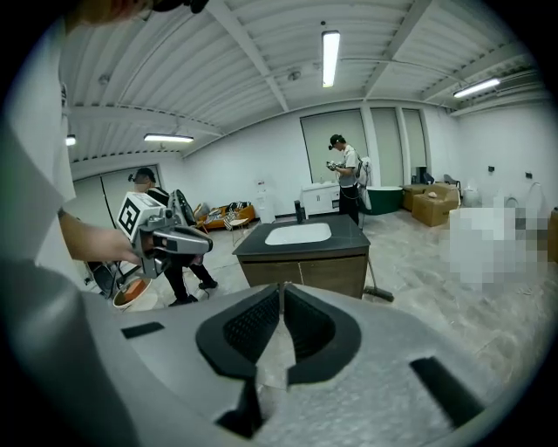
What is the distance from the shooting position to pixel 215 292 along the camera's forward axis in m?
1.476

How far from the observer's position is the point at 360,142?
2.767 metres

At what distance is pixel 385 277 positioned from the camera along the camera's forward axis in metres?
1.138

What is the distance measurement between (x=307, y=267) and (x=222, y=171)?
4.047 meters

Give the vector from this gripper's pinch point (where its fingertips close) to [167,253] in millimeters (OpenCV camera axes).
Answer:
(-216, 14, 105)

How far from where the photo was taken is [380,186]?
2.873 m

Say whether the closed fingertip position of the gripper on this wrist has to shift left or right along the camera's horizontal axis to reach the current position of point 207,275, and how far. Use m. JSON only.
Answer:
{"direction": "left", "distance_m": 0.941}

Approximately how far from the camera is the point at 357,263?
667 millimetres

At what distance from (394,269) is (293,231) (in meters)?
1.320

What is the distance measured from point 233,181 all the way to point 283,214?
1.849 m

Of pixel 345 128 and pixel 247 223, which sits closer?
pixel 345 128

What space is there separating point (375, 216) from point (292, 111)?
3.259 metres

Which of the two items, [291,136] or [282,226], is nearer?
[282,226]

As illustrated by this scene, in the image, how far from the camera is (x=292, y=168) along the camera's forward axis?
333.5 centimetres

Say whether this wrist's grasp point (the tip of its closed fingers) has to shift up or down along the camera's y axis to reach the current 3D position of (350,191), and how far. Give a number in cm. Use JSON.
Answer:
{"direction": "up", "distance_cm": 48.3}

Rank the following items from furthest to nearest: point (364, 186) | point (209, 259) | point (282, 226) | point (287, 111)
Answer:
1. point (287, 111)
2. point (209, 259)
3. point (364, 186)
4. point (282, 226)

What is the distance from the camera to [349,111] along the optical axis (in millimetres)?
2558

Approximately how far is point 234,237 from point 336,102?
4210 mm

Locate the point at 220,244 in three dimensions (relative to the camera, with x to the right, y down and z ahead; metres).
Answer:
(-1.399, 0.586, 2.884)

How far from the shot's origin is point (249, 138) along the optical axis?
10.773 ft

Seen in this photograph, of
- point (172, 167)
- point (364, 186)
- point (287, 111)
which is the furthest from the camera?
point (172, 167)

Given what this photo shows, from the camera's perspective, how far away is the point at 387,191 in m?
2.350

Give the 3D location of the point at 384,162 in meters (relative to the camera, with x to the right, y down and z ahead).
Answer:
(2.692, -1.476, 2.754)

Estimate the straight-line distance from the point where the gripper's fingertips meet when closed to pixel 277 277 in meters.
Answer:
0.776

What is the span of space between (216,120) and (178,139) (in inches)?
41.54

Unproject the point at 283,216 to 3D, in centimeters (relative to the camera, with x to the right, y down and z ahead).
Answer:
(10.0, -10.5, 382.1)

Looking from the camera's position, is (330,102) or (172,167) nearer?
(330,102)
